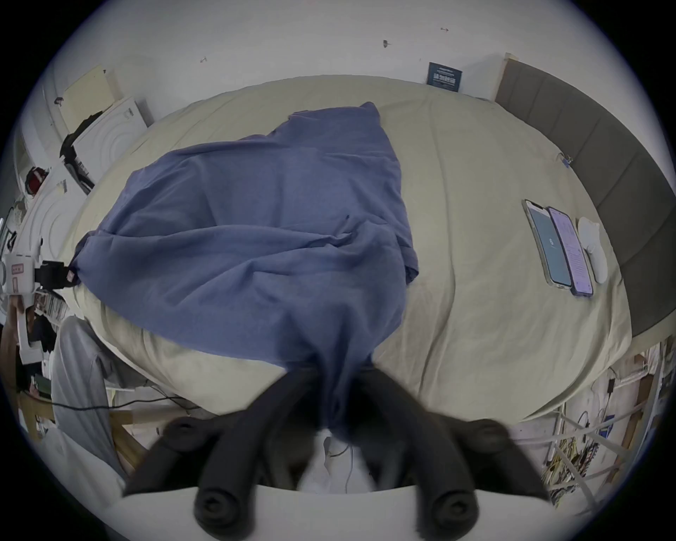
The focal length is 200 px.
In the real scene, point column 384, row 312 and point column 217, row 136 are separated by 475 mm, point to point.
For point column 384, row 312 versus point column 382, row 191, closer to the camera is point column 384, row 312.
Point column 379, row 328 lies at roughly 137 mm from the camera.
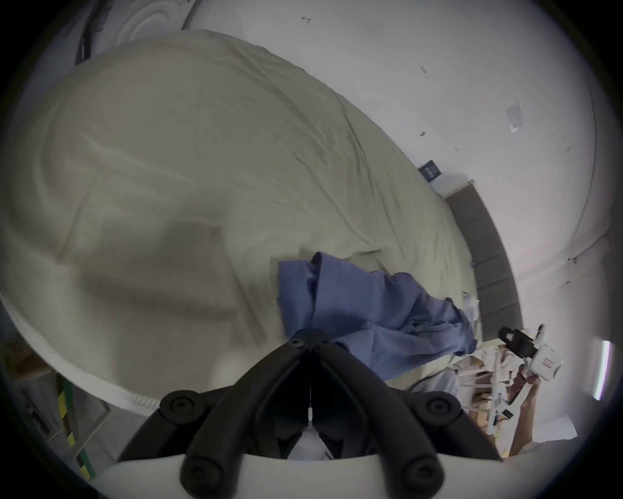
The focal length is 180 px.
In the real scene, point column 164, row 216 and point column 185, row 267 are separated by 48 mm, point to point.
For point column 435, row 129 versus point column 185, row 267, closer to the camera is point column 185, row 267.
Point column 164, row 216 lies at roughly 119 mm from the camera.
